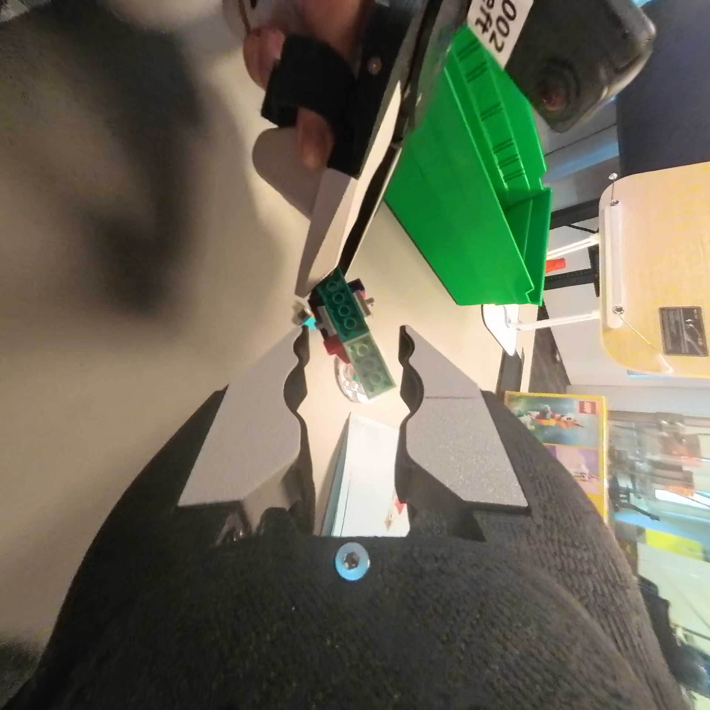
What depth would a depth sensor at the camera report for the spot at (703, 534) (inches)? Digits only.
163.0
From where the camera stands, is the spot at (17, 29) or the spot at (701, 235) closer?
spot at (17, 29)
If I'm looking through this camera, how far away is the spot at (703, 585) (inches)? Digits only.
153.9
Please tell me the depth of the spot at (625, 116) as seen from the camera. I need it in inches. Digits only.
40.3
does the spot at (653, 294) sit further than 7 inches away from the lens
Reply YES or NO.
YES
